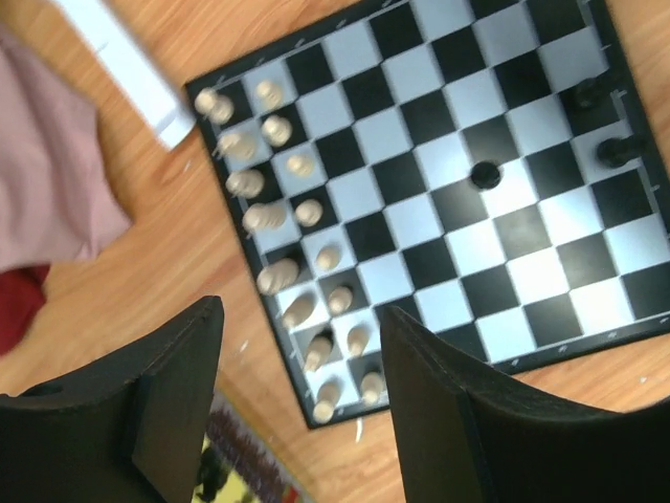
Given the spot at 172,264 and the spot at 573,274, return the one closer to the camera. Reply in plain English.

In this photo, of the spot at 172,264 and the spot at 573,274, the one closer to the camera is the spot at 573,274.

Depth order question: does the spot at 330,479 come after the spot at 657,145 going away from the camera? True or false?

true

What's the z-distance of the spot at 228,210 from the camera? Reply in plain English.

Relative to the camera, the spot at 228,210 sits at a depth of 13.3 inches.

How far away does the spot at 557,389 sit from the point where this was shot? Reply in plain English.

The spot at 557,389 lies at roughly 13.1 inches from the camera.

